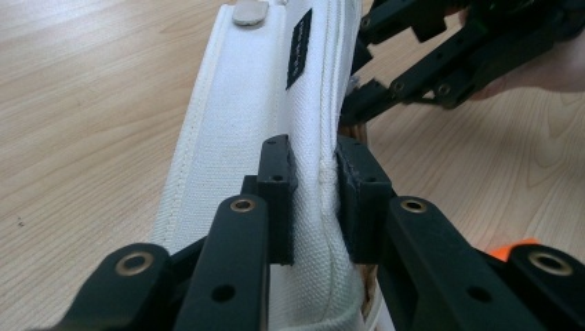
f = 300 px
> Tell me the distance from the viewpoint to the point at (313, 79).
[A] 7.4in
[B] 11.9in
[C] 2.9in
[D] 4.6in
[D] 4.6in
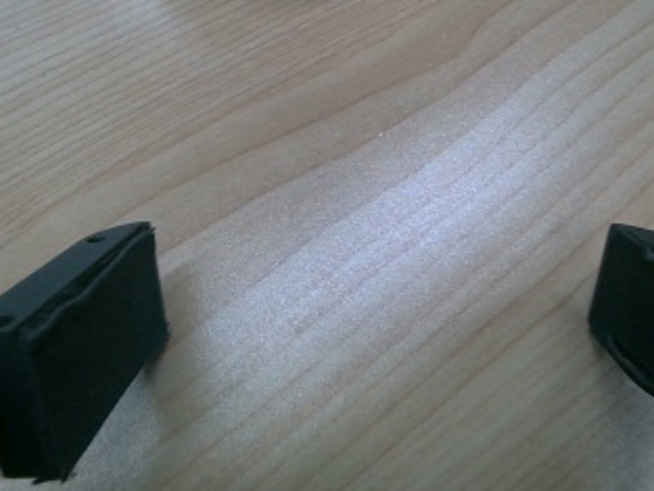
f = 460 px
> Tell me the distance from the viewpoint to the point at (400, 30).
[A] 5.0in
[B] 2.6in
[A] 5.0in
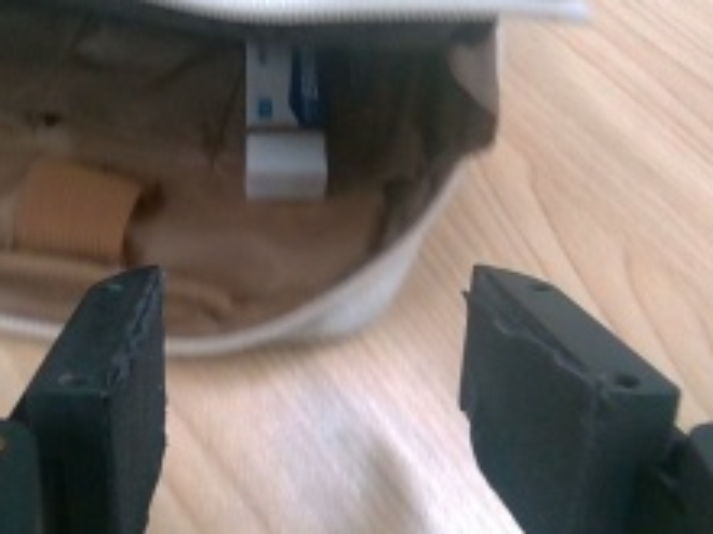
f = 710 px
> Tell me the distance from the viewpoint to the point at (345, 211).
[A] 14.8in
[B] 6.0in
[C] 9.4in
[B] 6.0in
